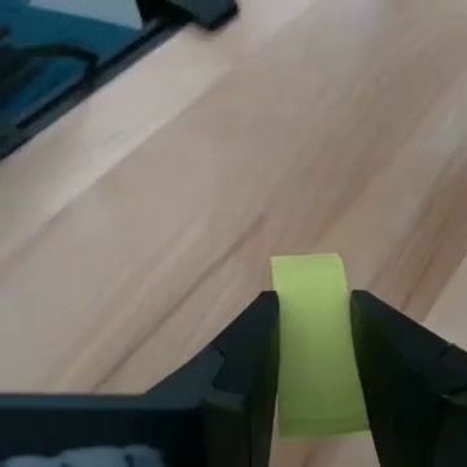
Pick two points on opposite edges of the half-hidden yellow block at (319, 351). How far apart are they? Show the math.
Actual size ≈ 4.4 cm
Edges: (314, 255), (324, 436)
Apparent size = √((324 − 314)² + (436 − 255)²) = 181 px
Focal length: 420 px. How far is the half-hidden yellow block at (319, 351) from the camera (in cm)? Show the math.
Distance from the camera = focal length × actual size / apparent size = 420 × 4.4 / 181 = 10.2 cm
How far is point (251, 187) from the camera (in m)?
0.174
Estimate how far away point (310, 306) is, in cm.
10.2
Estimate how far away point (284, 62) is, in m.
0.212
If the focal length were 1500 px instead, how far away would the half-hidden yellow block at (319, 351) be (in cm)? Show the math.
Distance from the camera = focal length × actual size / apparent size = 1500 × 4.4 / 181 = 36.5 cm
